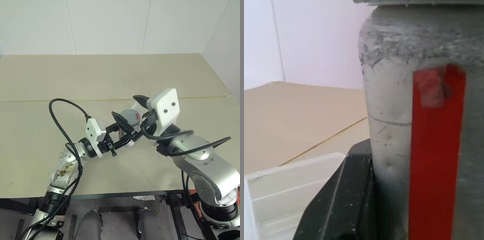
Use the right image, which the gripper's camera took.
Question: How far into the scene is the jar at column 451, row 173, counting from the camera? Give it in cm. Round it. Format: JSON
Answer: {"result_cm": 6}

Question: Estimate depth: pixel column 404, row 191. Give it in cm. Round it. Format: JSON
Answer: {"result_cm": 7}

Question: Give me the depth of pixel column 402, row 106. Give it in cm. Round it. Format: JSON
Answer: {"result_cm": 6}

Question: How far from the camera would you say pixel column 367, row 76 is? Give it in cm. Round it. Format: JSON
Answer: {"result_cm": 7}

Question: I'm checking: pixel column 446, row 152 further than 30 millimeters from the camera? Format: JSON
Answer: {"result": true}

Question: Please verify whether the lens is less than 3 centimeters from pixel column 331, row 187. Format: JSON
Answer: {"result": false}

